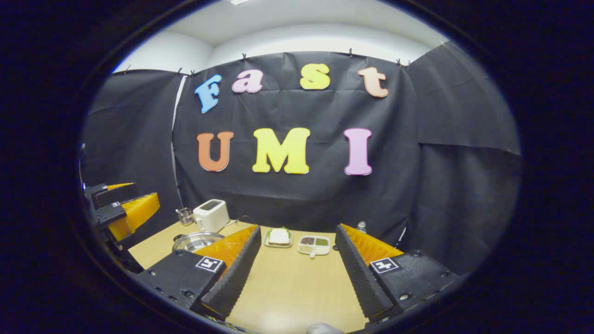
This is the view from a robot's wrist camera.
* **camera range to the spot at (392,193):** 82.3 cm
* **the spot at (293,91) depth estimate:** 85.2 cm
* **the spot at (400,99) depth estimate:** 72.4 cm
* **measured depth of the spot at (233,77):** 83.6 cm
* **the spot at (396,101) z-depth:** 72.8 cm
* **measured distance the spot at (233,77) to the spot at (293,91):** 49.8 cm
* **camera-to-spot at (365,205) distance:** 86.9 cm
